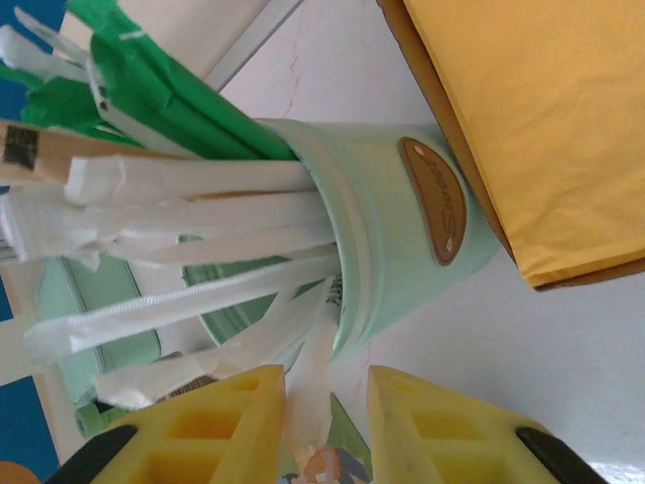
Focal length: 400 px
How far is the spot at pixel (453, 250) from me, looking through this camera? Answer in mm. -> 176
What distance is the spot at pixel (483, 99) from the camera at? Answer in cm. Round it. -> 19
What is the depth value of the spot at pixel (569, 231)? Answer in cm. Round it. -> 17
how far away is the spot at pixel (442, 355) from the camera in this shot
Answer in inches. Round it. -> 11
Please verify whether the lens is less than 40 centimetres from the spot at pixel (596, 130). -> Yes
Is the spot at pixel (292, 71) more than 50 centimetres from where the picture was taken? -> No
